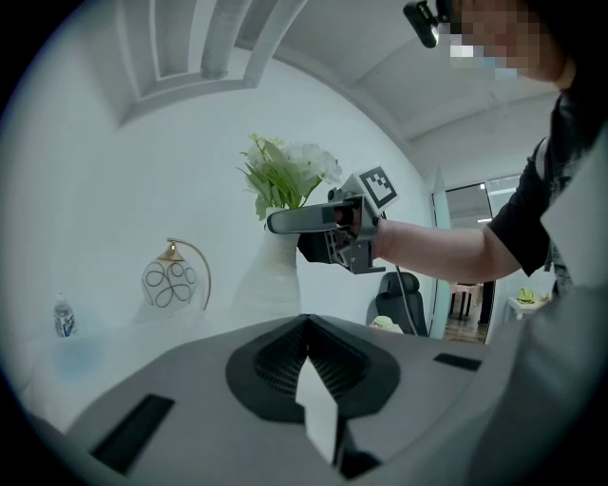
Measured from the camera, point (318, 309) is sixty-one centimetres away.
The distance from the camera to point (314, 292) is sixty-one centimetres.
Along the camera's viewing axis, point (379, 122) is one hundred forty centimetres out.
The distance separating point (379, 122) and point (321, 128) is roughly one hundred forty-two centimetres.
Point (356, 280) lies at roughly seventy-six centimetres from the camera.
